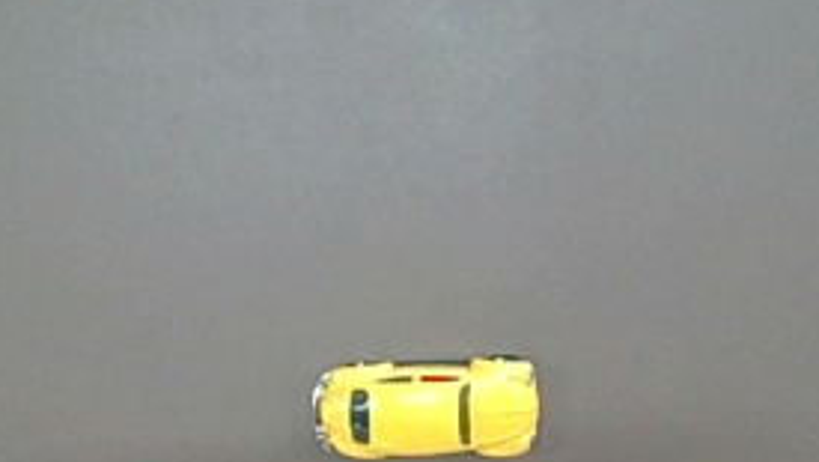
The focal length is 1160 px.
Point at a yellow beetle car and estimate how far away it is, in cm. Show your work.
Position in the image: (439, 403)
Endpoints: (314, 406), (537, 406)
Apparent size = 537 − 314 = 223 px
Physical size ≈ 10.8 cm
Distance from the camera = focal length × physical size / apparent size = 1160 × 10.8 / 223 = 56.2 cm
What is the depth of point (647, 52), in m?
0.552
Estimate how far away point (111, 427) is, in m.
0.586
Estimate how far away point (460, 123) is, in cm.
55.9
